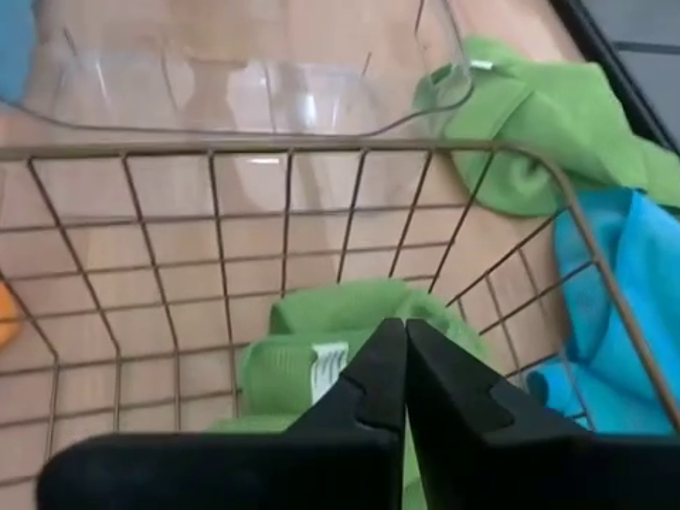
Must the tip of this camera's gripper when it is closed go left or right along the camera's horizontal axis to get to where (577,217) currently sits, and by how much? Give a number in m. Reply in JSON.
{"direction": "right", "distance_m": 0.076}

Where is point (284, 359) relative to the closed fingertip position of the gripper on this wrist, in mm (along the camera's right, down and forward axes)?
(-41, 27, 96)

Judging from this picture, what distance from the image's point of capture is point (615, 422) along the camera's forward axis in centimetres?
23.1

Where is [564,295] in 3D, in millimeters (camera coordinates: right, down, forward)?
(137, 25, 272)

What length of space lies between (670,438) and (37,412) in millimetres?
261

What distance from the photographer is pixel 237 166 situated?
31.2 cm

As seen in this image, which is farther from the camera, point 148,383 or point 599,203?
point 599,203

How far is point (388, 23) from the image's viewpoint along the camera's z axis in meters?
0.416

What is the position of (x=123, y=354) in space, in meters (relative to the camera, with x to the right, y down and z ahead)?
(-0.112, 0.052, 0.243)

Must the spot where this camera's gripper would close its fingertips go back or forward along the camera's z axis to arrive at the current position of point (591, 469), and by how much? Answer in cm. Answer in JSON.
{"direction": "back", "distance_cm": 7.4}

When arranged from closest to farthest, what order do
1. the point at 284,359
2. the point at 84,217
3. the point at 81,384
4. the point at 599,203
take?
the point at 284,359
the point at 81,384
the point at 84,217
the point at 599,203

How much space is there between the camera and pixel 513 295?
0.983 ft

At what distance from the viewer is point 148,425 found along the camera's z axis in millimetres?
228

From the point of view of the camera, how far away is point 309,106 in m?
0.348

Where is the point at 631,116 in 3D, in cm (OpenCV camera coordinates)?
(26.2, -12.5, 39.7)

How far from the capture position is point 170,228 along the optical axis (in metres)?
0.281

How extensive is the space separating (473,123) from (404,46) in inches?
5.01

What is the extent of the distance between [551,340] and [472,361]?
0.238 m

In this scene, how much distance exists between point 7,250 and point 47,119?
9.6 cm

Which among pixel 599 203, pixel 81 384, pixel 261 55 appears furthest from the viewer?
pixel 261 55

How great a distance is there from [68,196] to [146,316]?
93 millimetres

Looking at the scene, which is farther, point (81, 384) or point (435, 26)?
point (435, 26)

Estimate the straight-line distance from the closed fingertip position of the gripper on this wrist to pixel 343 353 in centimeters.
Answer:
11.6

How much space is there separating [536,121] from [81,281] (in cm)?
30.9

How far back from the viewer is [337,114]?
1.149 feet

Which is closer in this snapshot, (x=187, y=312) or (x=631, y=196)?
(x=187, y=312)

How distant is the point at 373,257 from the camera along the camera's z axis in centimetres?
29.6
